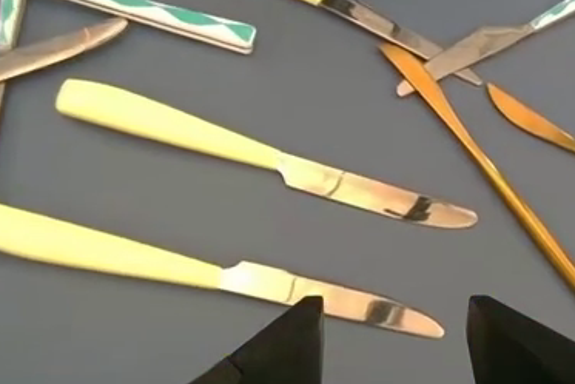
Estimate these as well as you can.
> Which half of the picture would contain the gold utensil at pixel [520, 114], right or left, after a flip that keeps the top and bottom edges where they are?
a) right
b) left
b
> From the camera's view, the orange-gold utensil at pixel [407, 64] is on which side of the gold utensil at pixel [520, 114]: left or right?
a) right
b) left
b
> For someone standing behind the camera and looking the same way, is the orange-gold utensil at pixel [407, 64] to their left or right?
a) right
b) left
a
